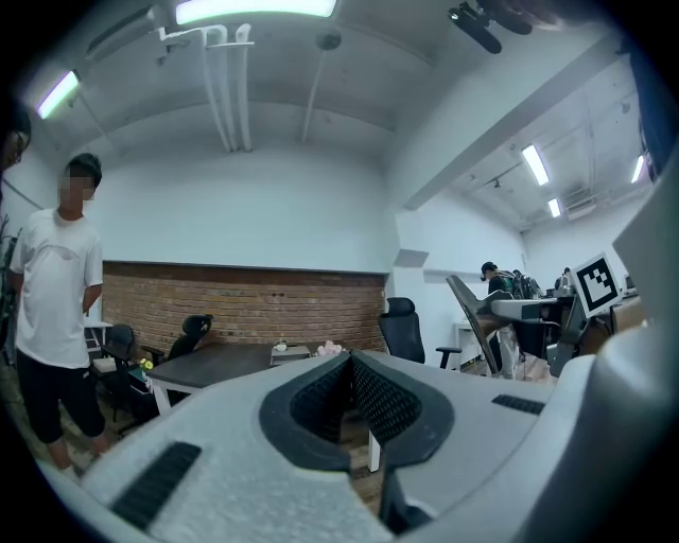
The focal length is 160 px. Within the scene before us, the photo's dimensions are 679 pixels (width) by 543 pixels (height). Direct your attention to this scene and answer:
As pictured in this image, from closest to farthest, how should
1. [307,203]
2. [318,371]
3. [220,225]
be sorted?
1. [318,371]
2. [220,225]
3. [307,203]

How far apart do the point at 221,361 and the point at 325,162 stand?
2.083 meters

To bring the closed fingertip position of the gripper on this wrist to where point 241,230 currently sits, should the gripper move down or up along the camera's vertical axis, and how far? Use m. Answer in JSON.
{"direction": "up", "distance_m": 0.413}

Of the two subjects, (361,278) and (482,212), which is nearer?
(361,278)

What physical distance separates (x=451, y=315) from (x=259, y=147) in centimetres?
320.9

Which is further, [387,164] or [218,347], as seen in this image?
[387,164]

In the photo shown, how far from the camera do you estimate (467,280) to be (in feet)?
7.158

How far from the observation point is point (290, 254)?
4.363 feet

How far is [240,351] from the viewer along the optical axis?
95.6 cm

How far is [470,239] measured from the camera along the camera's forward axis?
2270 mm

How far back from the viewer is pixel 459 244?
2.114 metres

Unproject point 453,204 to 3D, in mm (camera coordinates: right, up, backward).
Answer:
(1859, 1163, -2315)

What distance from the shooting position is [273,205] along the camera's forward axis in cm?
136.3

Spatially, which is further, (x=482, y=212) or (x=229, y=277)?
(x=482, y=212)

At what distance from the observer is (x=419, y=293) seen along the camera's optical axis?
1606 mm

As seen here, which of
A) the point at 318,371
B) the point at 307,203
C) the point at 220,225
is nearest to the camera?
the point at 318,371

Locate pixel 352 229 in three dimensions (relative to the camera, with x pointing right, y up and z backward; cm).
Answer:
(8.3, 42.7, -157.6)

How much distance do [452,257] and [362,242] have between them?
1.377m

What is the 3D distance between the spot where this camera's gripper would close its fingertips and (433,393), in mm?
63

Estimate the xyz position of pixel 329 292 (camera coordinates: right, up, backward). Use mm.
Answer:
(-142, -191, -1508)

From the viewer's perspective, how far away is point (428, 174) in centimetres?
122.8

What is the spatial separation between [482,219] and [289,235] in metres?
3.646

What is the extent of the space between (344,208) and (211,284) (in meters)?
1.461

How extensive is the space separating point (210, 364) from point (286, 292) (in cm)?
82.6

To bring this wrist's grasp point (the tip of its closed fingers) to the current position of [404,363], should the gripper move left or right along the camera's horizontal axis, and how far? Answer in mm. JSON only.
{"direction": "right", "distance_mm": 29}

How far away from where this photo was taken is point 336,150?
1.759 metres

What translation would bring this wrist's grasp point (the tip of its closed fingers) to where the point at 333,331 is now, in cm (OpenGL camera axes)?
(-10.8, -50.0, -133.1)
